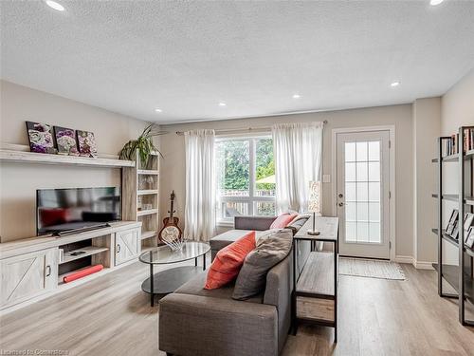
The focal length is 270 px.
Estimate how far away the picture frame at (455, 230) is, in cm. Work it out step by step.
Opposite edges: (456, 222), (454, 239)
True size ≈ 18.4 cm
Size in pixels = √((456 - 454)² + (239 - 222)²) = 17 px
Distance = focal length × true size / size in pixels = 270 × 18.4 / 17 = 292.2 cm
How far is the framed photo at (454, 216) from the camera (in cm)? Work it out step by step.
Opposite edges: (455, 209), (453, 222)
True size ≈ 14.7 cm
Size in pixels = √((455 - 453)² + (222 - 209)²) = 13 px
Distance = focal length × true size / size in pixels = 270 × 14.7 / 13 = 305.3 cm
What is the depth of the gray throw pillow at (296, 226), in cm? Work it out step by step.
Opposite edges: (309, 216), (292, 233)
True size ≈ 25.9 cm
Size in pixels = √((309 - 292)² + (233 - 216)²) = 24 px
Distance = focal length × true size / size in pixels = 270 × 25.9 / 24 = 291.4 cm
